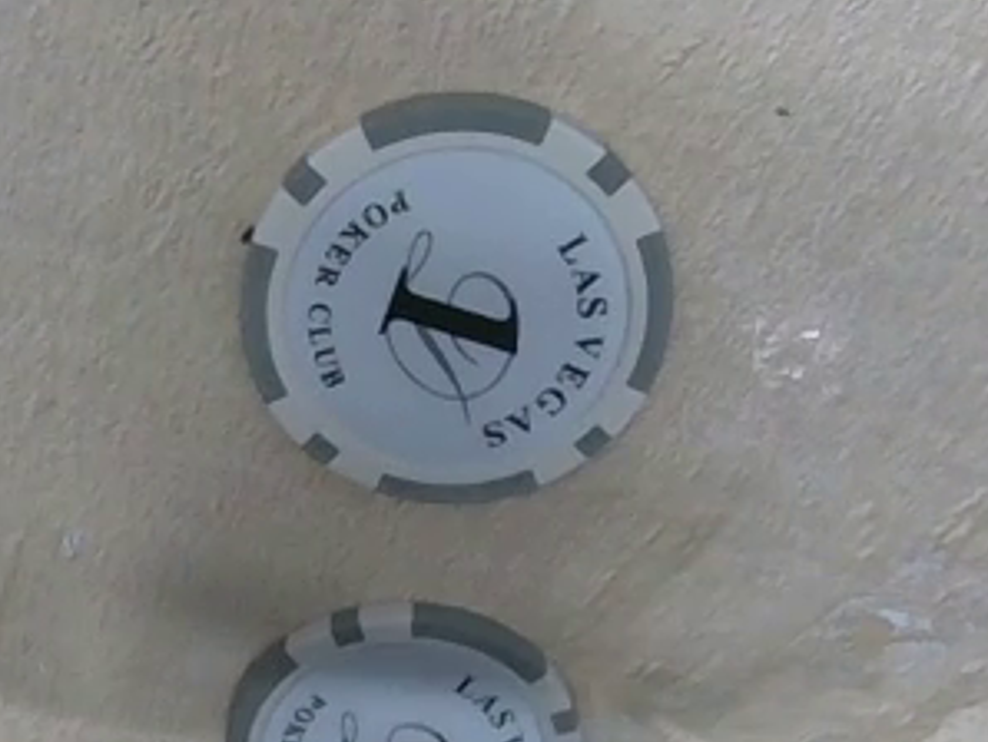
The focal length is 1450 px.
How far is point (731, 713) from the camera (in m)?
0.163
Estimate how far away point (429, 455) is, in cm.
14.1
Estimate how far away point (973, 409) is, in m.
0.141
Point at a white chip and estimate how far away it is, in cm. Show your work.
Location: (459, 253)
Endpoints: (243, 298), (671, 298)
Apparent span = 671 - 243 = 428 px
True span ≈ 3.9 cm
Depth = focal length × true span / apparent span = 1450 × 3.9 / 428 = 13.2 cm
